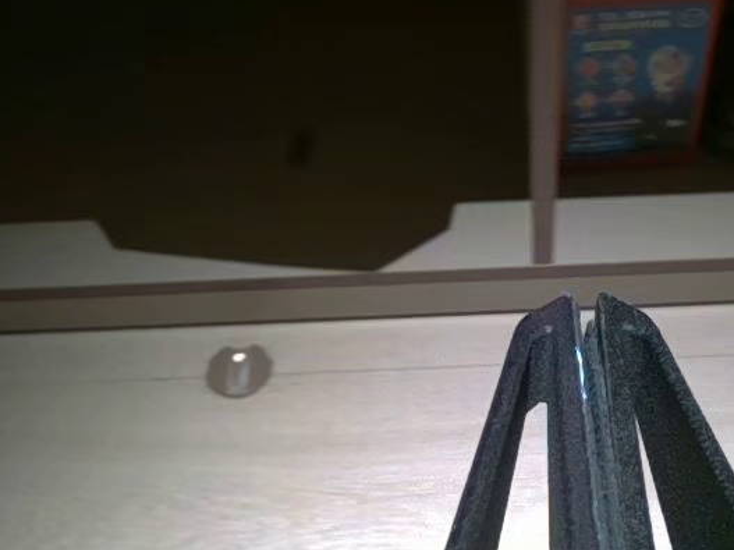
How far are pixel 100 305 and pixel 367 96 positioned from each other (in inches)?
12.34

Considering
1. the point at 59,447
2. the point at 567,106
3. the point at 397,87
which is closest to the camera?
the point at 567,106

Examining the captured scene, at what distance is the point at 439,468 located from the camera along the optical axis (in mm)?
755

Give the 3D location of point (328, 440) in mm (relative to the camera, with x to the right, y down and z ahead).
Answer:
(-31, 142, 785)

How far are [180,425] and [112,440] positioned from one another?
0.194 ft

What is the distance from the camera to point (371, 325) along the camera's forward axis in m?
0.846

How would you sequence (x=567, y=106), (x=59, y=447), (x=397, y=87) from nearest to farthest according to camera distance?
(x=567, y=106) → (x=59, y=447) → (x=397, y=87)

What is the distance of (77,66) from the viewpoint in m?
0.993

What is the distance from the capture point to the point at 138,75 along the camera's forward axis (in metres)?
0.972

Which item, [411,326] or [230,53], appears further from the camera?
[230,53]

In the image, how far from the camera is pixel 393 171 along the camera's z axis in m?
0.850

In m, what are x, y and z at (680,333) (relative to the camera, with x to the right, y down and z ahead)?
(0.283, 0.051, 0.790)

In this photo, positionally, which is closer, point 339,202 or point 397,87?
point 339,202

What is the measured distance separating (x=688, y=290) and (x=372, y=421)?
0.992ft

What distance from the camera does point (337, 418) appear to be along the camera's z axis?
2.612 ft

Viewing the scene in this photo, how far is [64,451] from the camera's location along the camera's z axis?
32.26 inches

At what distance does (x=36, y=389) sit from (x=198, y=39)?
1.266 feet

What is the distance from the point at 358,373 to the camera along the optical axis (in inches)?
32.23

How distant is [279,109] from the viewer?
36.05 inches

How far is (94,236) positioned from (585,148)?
0.441 metres

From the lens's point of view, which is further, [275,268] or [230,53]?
[230,53]

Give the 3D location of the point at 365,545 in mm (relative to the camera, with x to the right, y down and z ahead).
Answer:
(0, 218, 727)

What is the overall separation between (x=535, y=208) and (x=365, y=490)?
271mm
